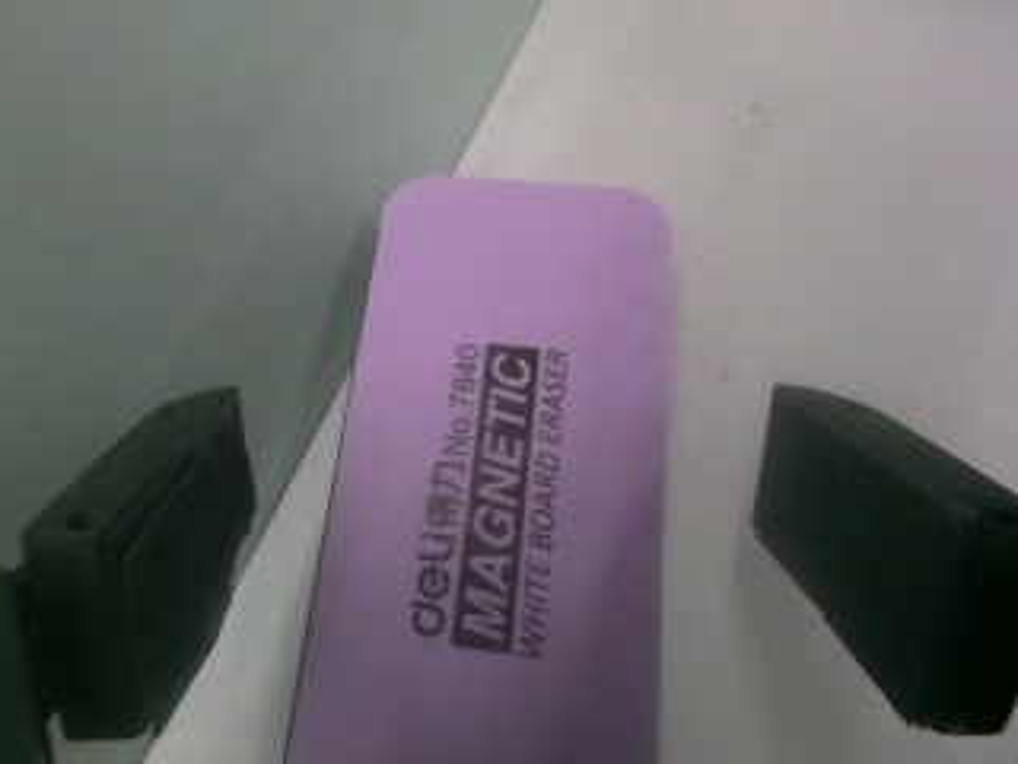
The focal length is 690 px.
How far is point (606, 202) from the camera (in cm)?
12.1
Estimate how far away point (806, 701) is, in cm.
11.9
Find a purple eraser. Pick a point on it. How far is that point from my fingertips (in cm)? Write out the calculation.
Where the fingertips would meet: at (495, 428), depth ~ 11.4 cm
Purple eraser: at (485, 638), depth ~ 9.9 cm
Forward = object depth - fingertip depth = 9.9 - 11.4 = -1.5 cm
Right of the fingertips ~ -0.3 cm
Down from the fingertips ~ 2.9 cm
Total distance = sqrt(forward**2 + right**2 + down**2) = sqrt((-1.5)**2 + (-0.3)**2 + 2.9**2) = 3.3 cm
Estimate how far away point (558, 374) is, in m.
0.112
